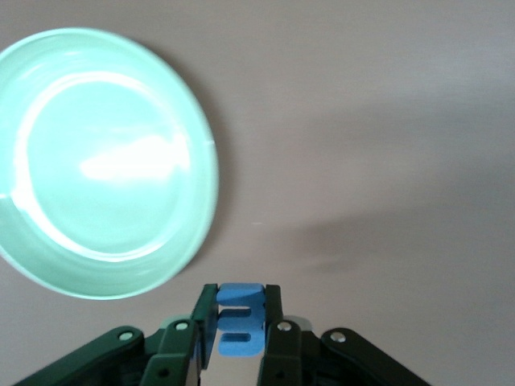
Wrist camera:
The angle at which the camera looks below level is 78°.
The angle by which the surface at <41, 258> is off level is 38°.
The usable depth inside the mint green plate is 2 cm.
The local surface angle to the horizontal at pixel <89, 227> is 1°.
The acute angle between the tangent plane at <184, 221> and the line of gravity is 56°.
